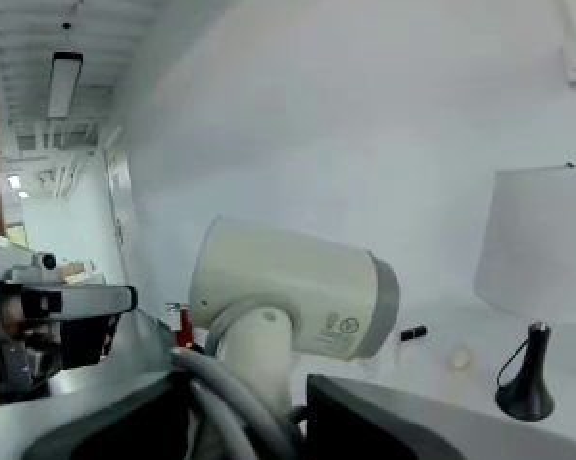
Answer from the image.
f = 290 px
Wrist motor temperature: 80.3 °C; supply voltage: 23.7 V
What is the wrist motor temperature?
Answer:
80.3 °C
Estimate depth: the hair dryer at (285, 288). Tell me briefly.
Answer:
Somewhere near 14.3 centimetres.
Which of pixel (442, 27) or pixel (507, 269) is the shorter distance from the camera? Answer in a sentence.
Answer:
Pixel (507, 269) is closest.
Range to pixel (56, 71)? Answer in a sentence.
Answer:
It's 167.8 centimetres away.
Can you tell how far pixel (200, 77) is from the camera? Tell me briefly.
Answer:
Roughly 152.6 centimetres.
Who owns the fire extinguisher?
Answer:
I can't tell who owns it from the photo.
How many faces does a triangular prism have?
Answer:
Five faces
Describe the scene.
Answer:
A cream-colored hair dryer with a grey end is in front of the camera, with a white wall behind it. A black flared object with a loop stands on a white surface to the right, near a few small items. On the left are some dark equipment, a red fire extinguisher and a long room with ceiling lights.
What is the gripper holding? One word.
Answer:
Hairdryer
